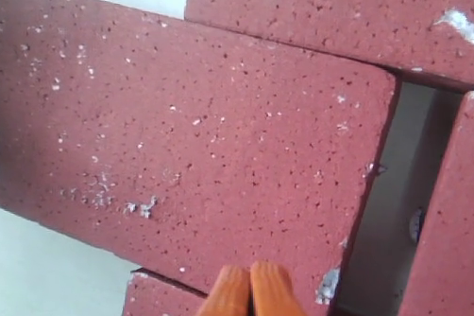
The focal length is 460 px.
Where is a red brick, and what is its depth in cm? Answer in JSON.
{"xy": [252, 137], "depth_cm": 20.8}
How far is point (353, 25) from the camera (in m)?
0.19
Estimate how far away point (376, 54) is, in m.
0.19
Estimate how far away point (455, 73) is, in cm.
18.0
